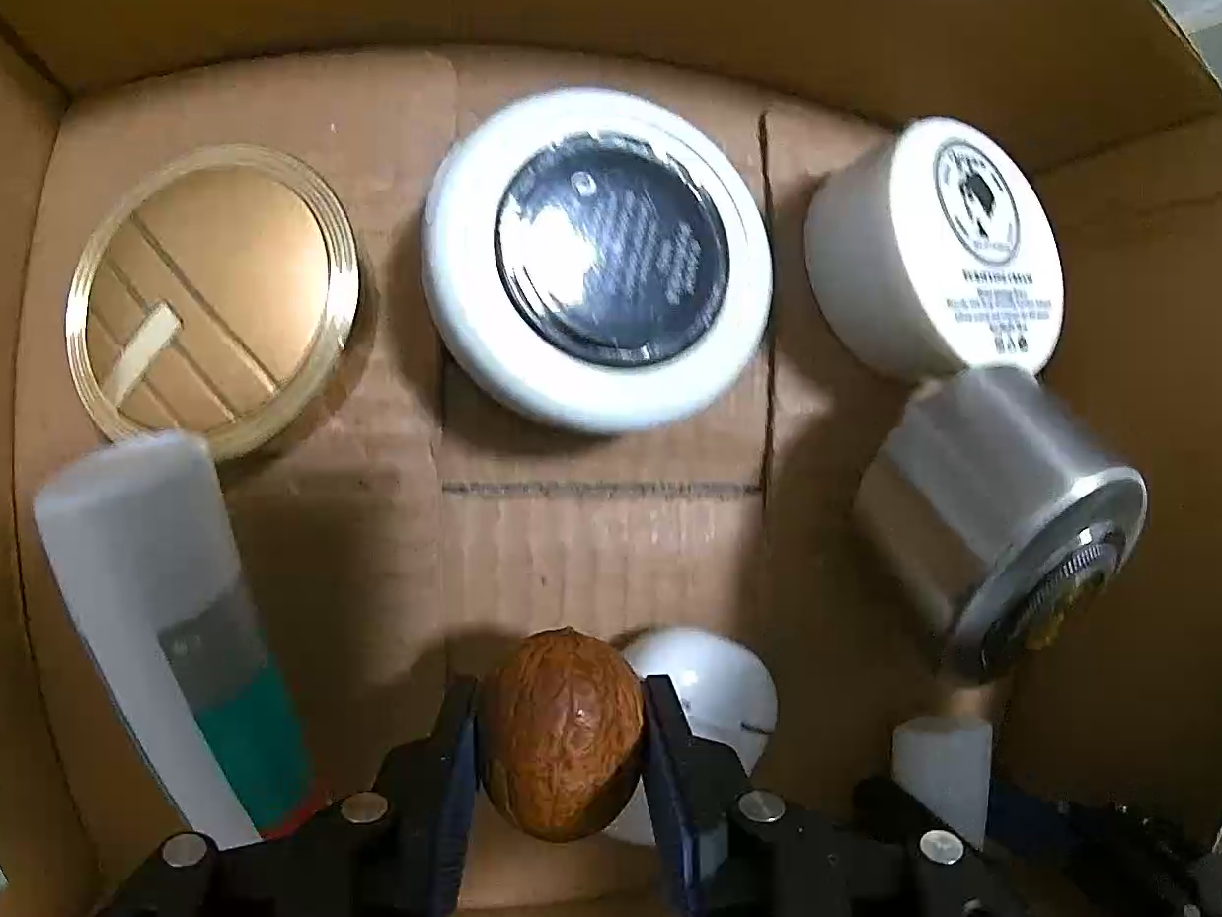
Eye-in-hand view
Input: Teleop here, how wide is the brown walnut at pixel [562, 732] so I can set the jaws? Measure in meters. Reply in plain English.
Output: Width-wise, the brown walnut at pixel [562, 732] comes in at 0.029 meters.
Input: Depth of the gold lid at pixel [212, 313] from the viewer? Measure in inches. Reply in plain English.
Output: Seen from the camera, the gold lid at pixel [212, 313] lies at a depth of 4.3 inches.
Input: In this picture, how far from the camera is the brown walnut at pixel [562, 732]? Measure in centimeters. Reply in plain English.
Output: In this image, the depth of the brown walnut at pixel [562, 732] is roughly 9.9 centimeters.
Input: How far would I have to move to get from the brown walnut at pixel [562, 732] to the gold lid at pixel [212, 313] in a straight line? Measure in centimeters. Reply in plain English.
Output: The Euclidean distance from the brown walnut at pixel [562, 732] to the gold lid at pixel [212, 313] measures 10.9 centimeters.
